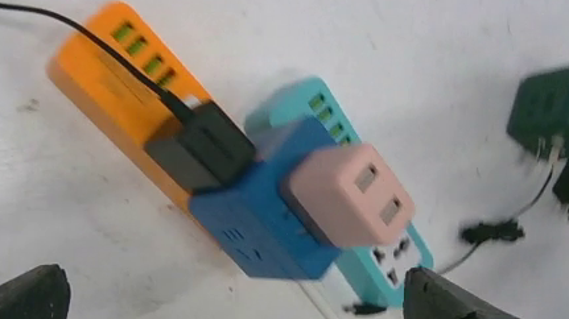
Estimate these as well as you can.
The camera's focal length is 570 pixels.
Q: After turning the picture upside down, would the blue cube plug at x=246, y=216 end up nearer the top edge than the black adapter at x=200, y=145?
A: yes
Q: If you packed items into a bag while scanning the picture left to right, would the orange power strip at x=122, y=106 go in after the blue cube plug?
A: no
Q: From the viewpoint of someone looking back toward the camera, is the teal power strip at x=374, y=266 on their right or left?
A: left
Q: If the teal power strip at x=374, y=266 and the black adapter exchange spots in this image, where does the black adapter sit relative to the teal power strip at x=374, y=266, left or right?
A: right
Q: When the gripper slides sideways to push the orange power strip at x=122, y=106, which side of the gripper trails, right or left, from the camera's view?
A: right
